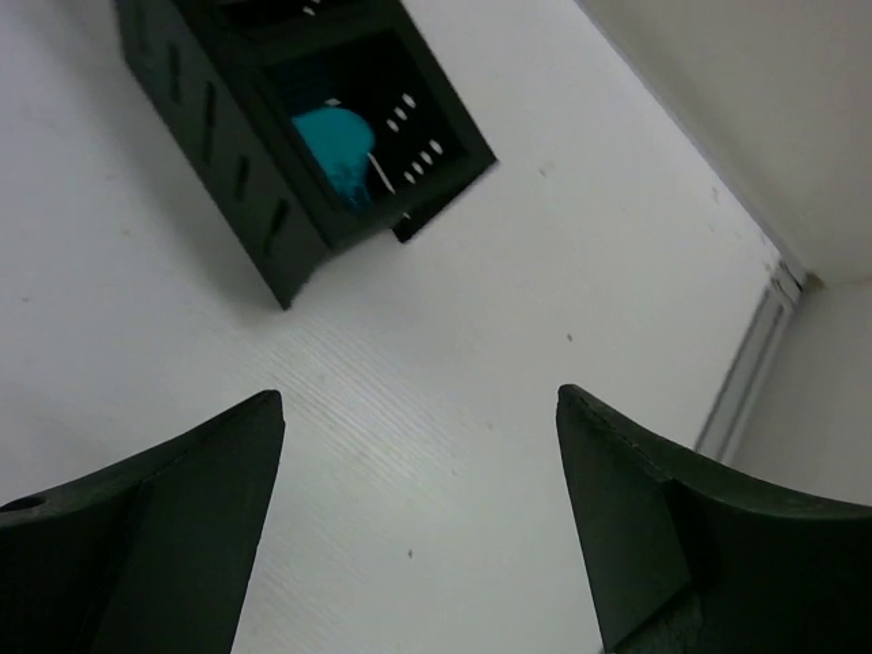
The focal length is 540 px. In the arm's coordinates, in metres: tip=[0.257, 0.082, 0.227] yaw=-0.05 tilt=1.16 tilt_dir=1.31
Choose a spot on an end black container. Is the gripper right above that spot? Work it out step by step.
End black container: at (252, 81)
Where the gripper would land: (286, 437)
Error right in the picture ≈ -0.046 m
Error up in the picture ≈ 0.145 m
Picture right, in the arm's axes = (cos(yaw), sin(yaw)) = (cos(-0.05), sin(-0.05)) = (0.999, -0.050)
Picture up, in the arm's axes = (-sin(yaw), cos(yaw)) = (0.050, 0.999)
Move = error right × picture right + error up × picture up = -0.046 × (0.999, -0.050) + 0.145 × (0.050, 0.999) = (-0.039, 0.147) m
Target = tip + move = (0.257, 0.082) + (-0.039, 0.147) = (0.218, 0.229) m
Length of the move = √((-0.039)² + 0.147²) = 0.152 m
Lined up (within 0.02 m)? 0.152 ≥ 0.02, so no
